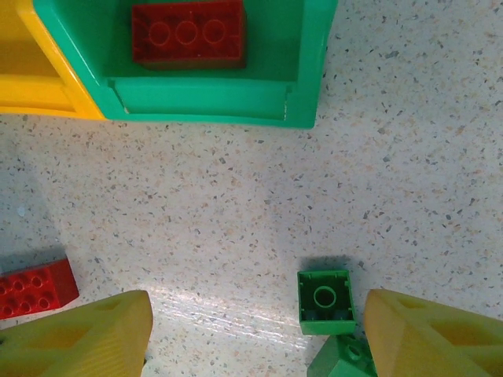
Relative to the yellow bin @ (39, 82), tell me if the small bright green one-stud brick @ (325, 298) is right or left in the image. -> Right
Which way should the gripper move sideways to line up with the red lego @ (42, 288), left or right? -> Left
In the image, to move the yellow bin @ (39, 82) to the red lego @ (42, 288), is the direction down or up? -> Down
